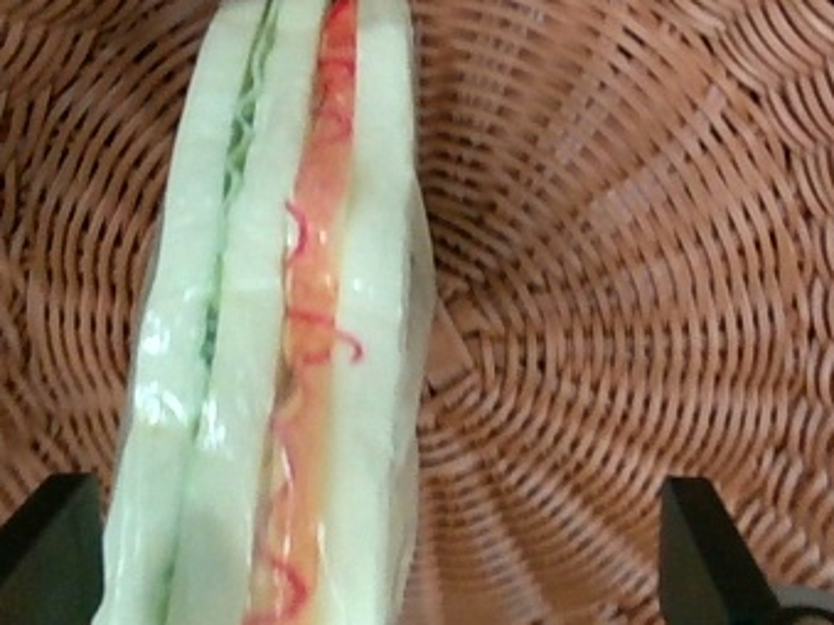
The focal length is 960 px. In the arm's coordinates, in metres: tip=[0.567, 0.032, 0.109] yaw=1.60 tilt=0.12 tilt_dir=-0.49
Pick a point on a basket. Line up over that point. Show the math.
Basket: at (734, 222)
Spot straight below the gripper: (396, 452)
Error right in the picture: about 0.080 m
Error up in the picture: about 0.018 m
Picture right, in the arm's axes = (cos(yaw), sin(yaw)) = (cos(1.60), sin(1.60)) = (-0.029, 1.000)
Picture up, in the arm's axes = (-sin(yaw), cos(yaw)) = (-1.000, -0.029)
Move = error right * picture right + error up * picture up = 0.080 * (-0.029, 1.000) + 0.018 * (-1.000, -0.029) = (-0.020, 0.079) m
Goal = tip + move = (0.567, 0.032) + (-0.020, 0.079) = (0.547, 0.111) m
Length of the move = sqrt((-0.020)^2 + 0.079^2) = 0.081 m
Lined up before the move (within 0.02 m)? 0.081 >= 0.02, so no
